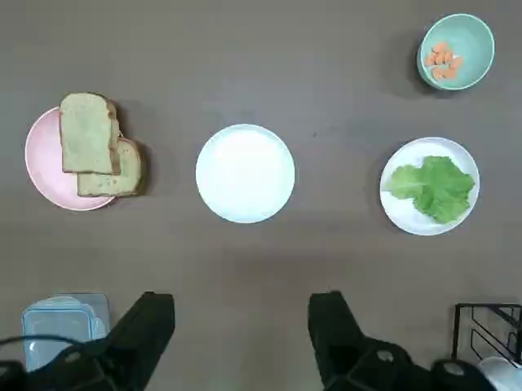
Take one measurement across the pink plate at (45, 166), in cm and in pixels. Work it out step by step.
Actual size ≈ 18.4 cm
Opposite edges: (32, 126), (86, 210)
Apparent size = √((86 − 32)² + (210 − 126)²) = 100 px
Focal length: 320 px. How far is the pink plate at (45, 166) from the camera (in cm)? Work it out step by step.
Depth = focal length × actual size / apparent size = 320 × 18.4 / 100 = 58.9 cm
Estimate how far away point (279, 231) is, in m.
0.62
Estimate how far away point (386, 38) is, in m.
0.57
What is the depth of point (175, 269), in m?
0.64
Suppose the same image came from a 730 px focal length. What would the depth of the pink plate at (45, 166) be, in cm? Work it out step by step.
Depth = focal length × actual size / apparent size = 730 × 18.4 / 100 = 134.3 cm
